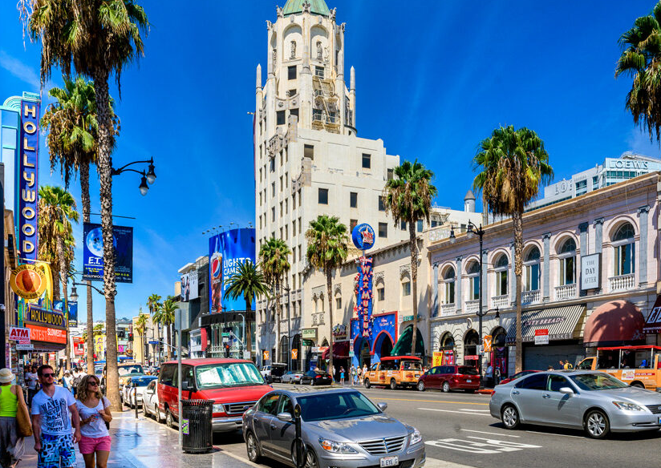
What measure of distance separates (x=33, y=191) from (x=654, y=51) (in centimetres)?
2727

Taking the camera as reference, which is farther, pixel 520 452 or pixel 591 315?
pixel 591 315

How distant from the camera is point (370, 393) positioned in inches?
1449

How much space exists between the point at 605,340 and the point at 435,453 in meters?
22.5

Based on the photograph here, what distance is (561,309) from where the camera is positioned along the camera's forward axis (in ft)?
125

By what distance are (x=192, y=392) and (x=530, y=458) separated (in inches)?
339

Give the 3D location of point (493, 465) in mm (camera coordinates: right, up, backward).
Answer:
(2906, -4133, -12056)

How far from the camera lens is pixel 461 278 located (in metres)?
47.8

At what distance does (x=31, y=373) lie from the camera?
3090 centimetres

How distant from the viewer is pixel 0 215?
19.7 meters

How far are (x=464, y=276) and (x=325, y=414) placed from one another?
37.2 meters

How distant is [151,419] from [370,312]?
35996 mm

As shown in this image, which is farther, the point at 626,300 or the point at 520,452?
the point at 626,300

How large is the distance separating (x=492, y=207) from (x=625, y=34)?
11276mm

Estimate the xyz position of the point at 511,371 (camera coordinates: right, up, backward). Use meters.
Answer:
(11.05, -8.40, -41.42)

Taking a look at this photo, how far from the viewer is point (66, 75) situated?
2295cm

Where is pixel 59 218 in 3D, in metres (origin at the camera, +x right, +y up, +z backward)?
(-16.48, 0.95, -41.93)

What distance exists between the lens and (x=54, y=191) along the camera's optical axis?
42.1 metres

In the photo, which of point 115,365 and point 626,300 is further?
point 626,300

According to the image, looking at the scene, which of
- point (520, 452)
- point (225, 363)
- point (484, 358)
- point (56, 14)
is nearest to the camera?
point (520, 452)

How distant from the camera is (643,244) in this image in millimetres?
33578

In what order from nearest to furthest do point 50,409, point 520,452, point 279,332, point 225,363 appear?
1. point 50,409
2. point 520,452
3. point 225,363
4. point 279,332

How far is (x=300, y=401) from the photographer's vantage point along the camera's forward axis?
39.1 ft
